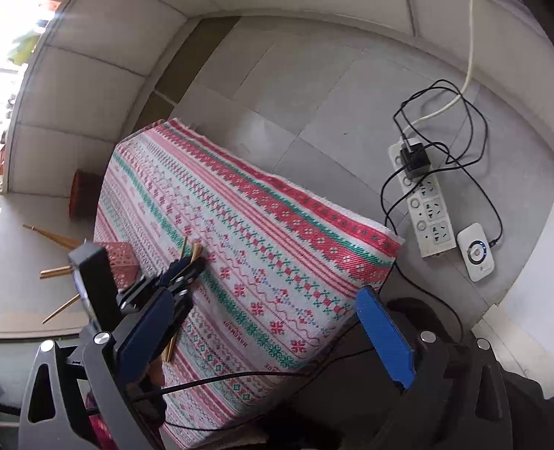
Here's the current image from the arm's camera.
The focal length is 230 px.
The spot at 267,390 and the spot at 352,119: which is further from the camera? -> the spot at 352,119
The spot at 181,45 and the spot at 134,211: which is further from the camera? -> the spot at 181,45
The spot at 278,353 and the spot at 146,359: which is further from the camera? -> the spot at 278,353
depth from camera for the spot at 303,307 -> approximately 19.9 centimetres
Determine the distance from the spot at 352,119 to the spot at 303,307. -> approximately 40.9 centimetres
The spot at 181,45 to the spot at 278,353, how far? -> approximately 138.8 centimetres
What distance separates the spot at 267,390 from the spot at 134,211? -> approximately 39.0 centimetres
